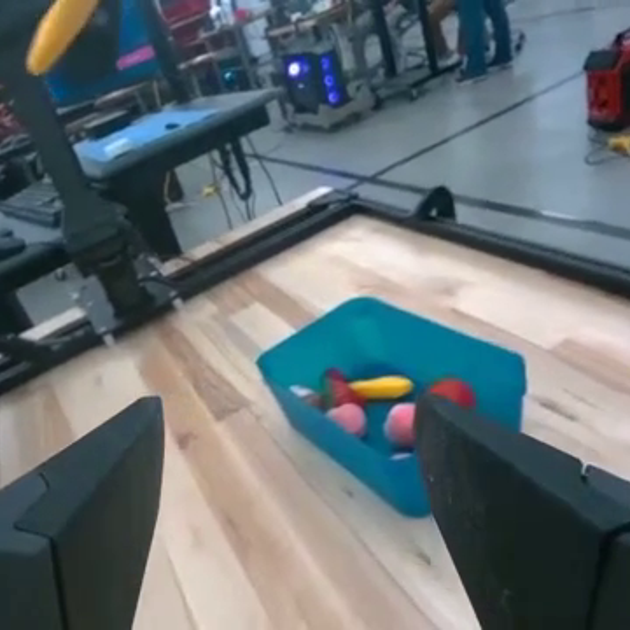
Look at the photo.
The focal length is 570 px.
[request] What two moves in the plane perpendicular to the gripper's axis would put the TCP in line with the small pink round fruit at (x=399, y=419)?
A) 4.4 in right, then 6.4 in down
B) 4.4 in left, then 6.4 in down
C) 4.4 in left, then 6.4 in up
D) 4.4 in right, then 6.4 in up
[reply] A) 4.4 in right, then 6.4 in down
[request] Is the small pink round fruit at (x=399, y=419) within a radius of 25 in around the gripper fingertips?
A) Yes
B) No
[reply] A) Yes
